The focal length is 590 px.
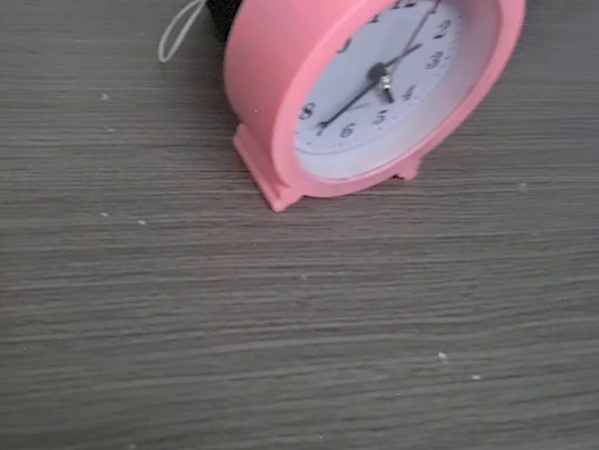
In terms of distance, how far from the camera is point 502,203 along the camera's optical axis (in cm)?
29.6

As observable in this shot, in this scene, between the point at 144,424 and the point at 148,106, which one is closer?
the point at 144,424

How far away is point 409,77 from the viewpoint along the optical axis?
0.776 feet

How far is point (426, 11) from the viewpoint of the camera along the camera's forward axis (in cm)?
21.5

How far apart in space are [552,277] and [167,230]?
0.160m

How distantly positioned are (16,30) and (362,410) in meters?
0.228

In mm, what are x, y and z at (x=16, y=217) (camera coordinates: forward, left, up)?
(201, 105, 3)

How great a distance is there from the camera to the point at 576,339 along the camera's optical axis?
0.833 ft

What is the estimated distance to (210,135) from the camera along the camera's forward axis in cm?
26.1

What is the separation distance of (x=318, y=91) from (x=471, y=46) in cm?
6.2

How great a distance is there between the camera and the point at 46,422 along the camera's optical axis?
16.1cm

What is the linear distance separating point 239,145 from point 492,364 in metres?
0.122

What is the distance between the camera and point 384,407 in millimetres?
205

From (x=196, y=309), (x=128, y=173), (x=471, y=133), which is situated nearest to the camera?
(x=196, y=309)

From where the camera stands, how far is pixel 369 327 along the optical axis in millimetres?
224

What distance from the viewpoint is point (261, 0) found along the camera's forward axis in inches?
7.91

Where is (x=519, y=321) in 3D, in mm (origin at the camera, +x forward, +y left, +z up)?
(251, -79, -34)

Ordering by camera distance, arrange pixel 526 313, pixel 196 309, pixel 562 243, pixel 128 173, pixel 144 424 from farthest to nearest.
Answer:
pixel 562 243
pixel 526 313
pixel 128 173
pixel 196 309
pixel 144 424

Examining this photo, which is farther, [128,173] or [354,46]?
[128,173]

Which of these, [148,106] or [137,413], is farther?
[148,106]

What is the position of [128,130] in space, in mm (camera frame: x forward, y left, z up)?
(247, 75, 39)
